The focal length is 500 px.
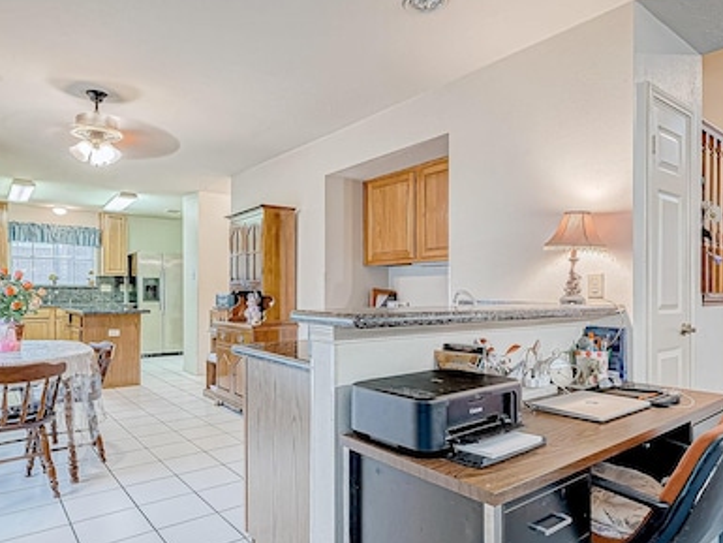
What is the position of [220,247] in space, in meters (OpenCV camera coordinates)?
(-2.01, -0.33, 6.94)

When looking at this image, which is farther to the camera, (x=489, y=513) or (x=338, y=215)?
(x=338, y=215)

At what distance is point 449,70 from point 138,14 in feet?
6.39

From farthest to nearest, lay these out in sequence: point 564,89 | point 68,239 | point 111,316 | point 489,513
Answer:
point 68,239, point 111,316, point 564,89, point 489,513

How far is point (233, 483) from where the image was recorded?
3.00 meters

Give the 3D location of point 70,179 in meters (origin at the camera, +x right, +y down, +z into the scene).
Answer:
(-3.71, -1.16, 6.15)

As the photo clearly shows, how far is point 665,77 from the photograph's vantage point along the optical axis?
9.67 feet

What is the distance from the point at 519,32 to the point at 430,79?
0.75m

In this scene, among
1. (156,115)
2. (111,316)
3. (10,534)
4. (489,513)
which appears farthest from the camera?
(111,316)

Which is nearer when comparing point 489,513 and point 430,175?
point 489,513

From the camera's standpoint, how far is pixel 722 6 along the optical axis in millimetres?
2792

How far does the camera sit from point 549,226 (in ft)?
9.90

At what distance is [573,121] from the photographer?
2.91m

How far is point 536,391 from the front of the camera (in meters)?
2.10

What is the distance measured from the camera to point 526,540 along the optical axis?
1.20m

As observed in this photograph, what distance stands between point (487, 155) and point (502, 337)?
1722 mm

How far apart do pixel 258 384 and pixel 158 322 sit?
25.3 ft

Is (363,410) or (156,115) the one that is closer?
(363,410)

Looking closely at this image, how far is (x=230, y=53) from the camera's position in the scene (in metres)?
3.11

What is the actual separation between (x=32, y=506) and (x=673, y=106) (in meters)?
4.24

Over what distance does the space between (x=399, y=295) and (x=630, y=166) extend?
276 cm

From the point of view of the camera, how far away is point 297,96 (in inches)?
151

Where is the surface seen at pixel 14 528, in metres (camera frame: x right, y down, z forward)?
(-1.77, 1.31, 2.38)
